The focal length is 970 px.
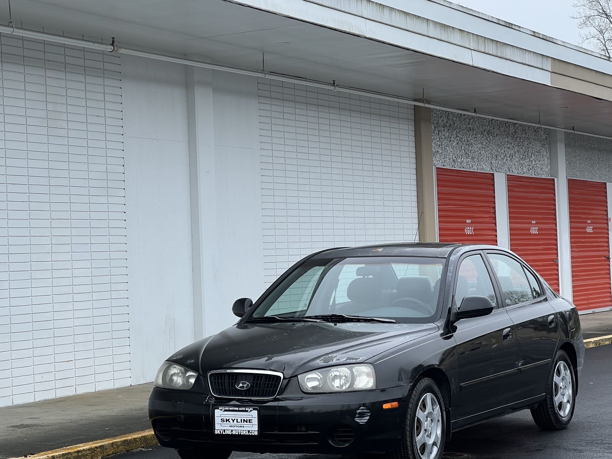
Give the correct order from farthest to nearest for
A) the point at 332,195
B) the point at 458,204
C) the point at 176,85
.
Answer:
the point at 458,204 → the point at 332,195 → the point at 176,85

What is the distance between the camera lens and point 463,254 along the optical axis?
7623 mm

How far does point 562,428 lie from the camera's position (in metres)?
8.25

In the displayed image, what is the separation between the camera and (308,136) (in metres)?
14.8

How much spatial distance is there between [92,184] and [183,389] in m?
5.56

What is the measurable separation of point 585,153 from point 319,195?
33.0 ft

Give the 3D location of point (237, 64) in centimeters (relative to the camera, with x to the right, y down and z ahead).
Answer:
(-95, -227, 1337)

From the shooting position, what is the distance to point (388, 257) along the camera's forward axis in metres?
7.58

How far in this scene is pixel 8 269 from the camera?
10.5 metres

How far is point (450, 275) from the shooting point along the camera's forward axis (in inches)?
285

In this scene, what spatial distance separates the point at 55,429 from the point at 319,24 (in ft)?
17.1

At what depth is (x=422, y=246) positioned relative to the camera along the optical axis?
779 centimetres

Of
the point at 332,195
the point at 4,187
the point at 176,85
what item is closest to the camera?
the point at 4,187

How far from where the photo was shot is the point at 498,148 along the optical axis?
19536 mm

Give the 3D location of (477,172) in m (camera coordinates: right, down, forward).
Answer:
(3.36, -1.12, 18.86)

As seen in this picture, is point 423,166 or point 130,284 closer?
point 130,284

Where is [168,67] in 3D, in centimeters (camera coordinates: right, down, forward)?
(-177, -209, 1254)

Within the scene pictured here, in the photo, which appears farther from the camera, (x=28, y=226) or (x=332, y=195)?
(x=332, y=195)

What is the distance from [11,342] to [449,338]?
556 centimetres

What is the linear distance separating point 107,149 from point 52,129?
829mm

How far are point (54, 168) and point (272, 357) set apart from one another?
566 centimetres

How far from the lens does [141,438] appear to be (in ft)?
26.6
